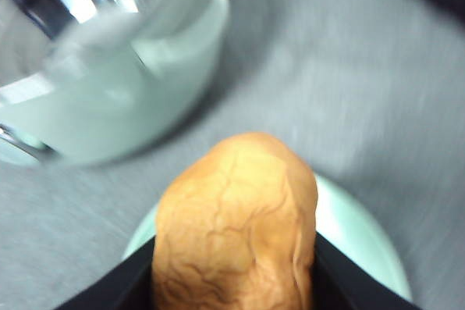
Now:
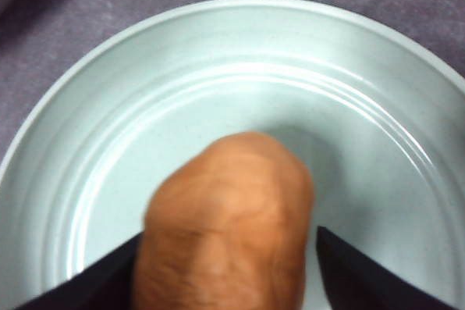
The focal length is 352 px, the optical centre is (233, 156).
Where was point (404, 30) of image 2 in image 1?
[357, 194]
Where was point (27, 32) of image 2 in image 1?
[158, 149]
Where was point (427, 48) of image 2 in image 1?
[367, 205]
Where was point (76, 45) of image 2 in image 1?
[185, 163]
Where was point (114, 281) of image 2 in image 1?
on the gripper
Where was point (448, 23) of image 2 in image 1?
[379, 195]
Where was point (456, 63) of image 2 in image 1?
[380, 216]
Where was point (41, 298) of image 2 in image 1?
on the gripper
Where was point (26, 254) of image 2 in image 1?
hidden
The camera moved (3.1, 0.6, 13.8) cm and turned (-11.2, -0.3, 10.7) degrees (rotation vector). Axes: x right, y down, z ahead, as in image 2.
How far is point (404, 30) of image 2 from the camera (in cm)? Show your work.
Match in image 1: (357, 194)
Lens distortion: small
Without the rotation = (357, 194) rotated by (11.2, 0.3, -10.7) degrees = (358, 101)
Shift in y = 101 - 30 = 71 px
Pixels from centre = 101 - 156 = -55 px
Depth = (focal length * move down - pixels from centre * move ahead) / shift = (352 * 0.6 - (-55) * 13.8) / 71 = (211.2 - (-759)) / 71 = 970.2 / 71 = 13.7 cm
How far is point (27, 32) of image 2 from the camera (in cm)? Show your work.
Match in image 1: (158, 149)
Lens distortion: small
Without the rotation = (158, 149) rotated by (11.2, 0.3, -10.7) degrees = (152, 94)
Shift in x = 152 - 27 = 125 px
Pixels from centre = 152 - 233 = -81 px
Depth = (focal length * move right - pixels from centre * move ahead) / shift = (352 * 3.1 - (-81) * 13.8) / 125 = (1091.2 - (-1117.8)) / 125 = 2209 / 125 = 17.7 cm
